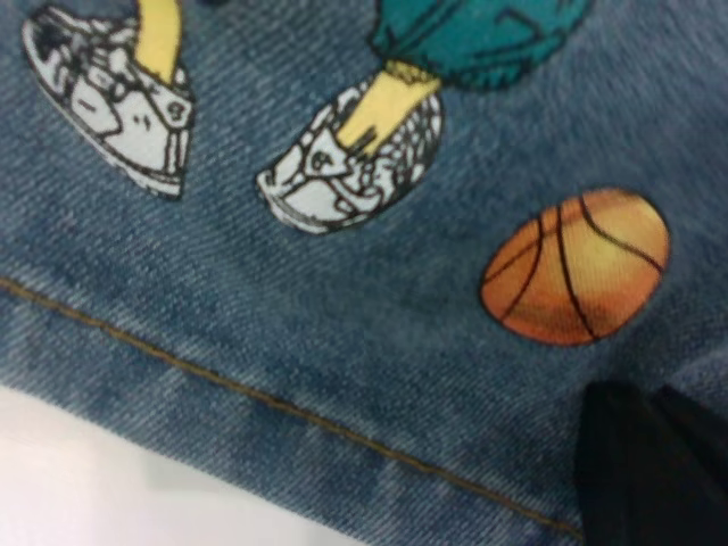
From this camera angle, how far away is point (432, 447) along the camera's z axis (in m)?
0.100

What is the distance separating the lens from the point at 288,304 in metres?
0.108

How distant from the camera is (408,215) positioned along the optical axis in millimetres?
99

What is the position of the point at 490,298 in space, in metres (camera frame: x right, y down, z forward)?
(0.019, 0.003, 0.109)

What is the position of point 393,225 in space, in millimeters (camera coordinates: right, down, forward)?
(3, -8, 100)

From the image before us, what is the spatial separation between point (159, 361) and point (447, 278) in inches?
1.84

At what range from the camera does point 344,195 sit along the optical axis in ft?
0.319

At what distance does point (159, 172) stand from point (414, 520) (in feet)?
0.189

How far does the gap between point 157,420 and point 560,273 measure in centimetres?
6.7

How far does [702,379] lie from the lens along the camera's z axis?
0.366ft

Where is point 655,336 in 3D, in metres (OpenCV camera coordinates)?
(0.046, 0.009, 0.113)

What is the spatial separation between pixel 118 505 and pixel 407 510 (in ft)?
0.177

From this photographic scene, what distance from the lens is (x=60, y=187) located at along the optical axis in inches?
3.88

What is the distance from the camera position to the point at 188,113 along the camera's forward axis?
0.094 m

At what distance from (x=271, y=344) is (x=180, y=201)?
26mm

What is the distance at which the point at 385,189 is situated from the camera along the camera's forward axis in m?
0.097

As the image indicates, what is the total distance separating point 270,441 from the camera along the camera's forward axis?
113 mm

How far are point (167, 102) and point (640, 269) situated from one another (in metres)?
0.074
